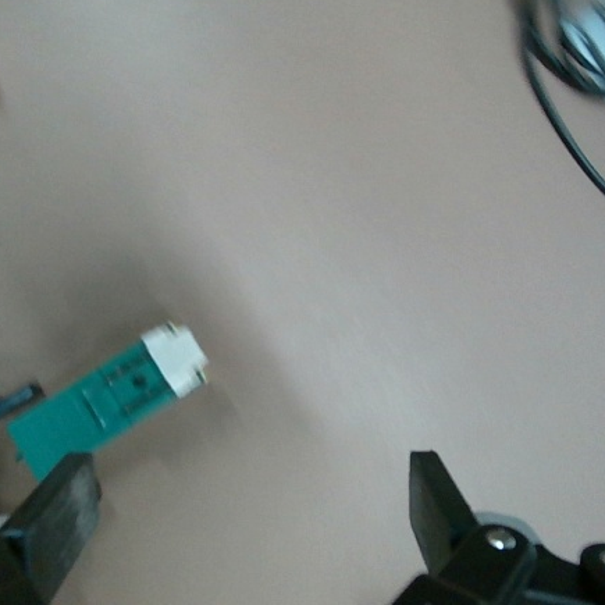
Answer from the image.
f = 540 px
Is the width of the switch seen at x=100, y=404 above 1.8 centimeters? yes
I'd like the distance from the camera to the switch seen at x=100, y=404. About 33.4 centimeters from the camera.
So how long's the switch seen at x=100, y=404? Somewhere around 13.0 centimeters.
